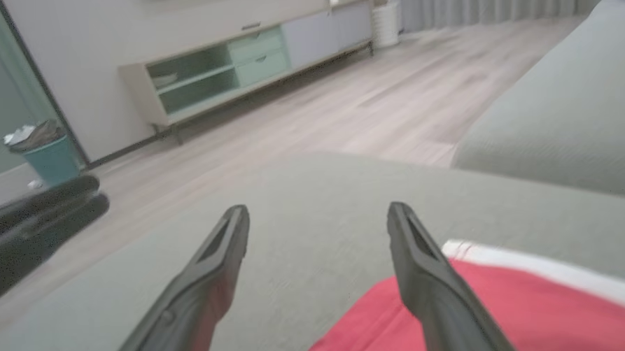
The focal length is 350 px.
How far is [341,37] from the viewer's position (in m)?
2.822

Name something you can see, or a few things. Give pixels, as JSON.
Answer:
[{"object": "garment", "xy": [530, 342]}]

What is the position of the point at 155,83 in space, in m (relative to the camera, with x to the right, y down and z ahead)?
(-0.916, -0.535, 2.013)

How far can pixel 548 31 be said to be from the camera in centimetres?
250.2

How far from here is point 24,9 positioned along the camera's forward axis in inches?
68.17

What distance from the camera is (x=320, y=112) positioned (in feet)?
6.583

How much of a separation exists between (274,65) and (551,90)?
2058 millimetres

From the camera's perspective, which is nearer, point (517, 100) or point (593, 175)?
point (593, 175)

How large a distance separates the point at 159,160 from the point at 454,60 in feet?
6.645

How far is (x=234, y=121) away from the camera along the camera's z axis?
2.276 meters

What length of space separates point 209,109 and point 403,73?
1307 millimetres

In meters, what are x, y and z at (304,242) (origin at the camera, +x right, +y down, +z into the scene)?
(-0.008, 0.066, 0.331)

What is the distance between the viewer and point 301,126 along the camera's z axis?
1.879 metres

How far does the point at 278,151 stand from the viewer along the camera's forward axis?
1628 mm

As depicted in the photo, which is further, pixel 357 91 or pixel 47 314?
pixel 357 91

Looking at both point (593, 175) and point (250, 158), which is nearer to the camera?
point (593, 175)

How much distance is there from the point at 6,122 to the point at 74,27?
2.227ft

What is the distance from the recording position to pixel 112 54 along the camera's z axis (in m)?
2.032
